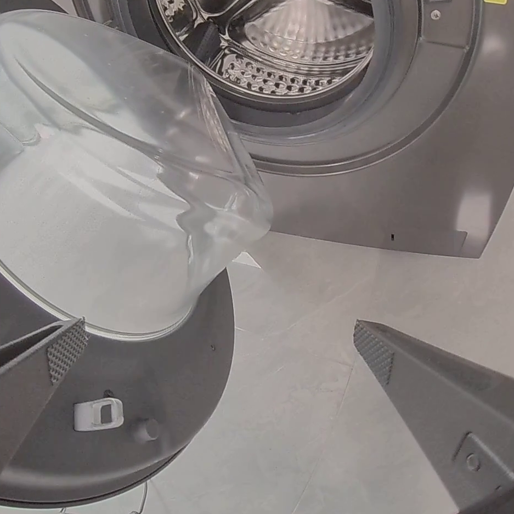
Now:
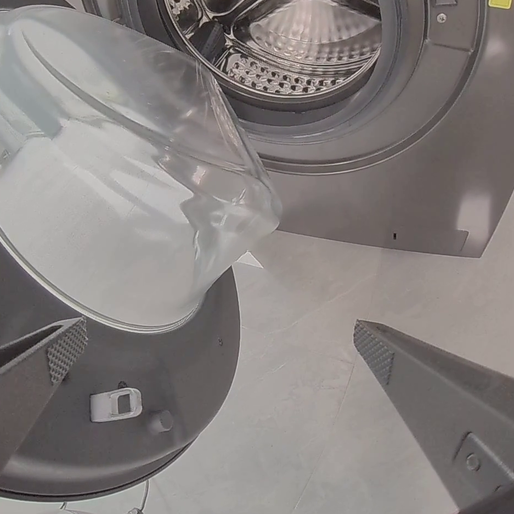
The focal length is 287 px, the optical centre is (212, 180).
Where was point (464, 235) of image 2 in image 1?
[463, 235]
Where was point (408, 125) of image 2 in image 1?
[404, 124]
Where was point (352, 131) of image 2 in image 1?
[348, 132]
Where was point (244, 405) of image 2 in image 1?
[242, 408]
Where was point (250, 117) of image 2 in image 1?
[245, 118]
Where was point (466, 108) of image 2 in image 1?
[463, 106]
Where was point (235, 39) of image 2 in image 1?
[230, 40]
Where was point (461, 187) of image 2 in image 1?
[459, 186]
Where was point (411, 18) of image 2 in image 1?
[404, 15]
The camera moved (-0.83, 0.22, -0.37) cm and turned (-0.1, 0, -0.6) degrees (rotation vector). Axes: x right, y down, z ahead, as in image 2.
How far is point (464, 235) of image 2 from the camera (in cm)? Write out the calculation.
Same point in image 1: (463, 235)
Lens distortion: too large to triangulate
Depth ≈ 36.1 cm
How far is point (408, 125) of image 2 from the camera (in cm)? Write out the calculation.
Same point in image 1: (404, 124)
Lens distortion: too large to triangulate
Depth ≈ 28.3 cm
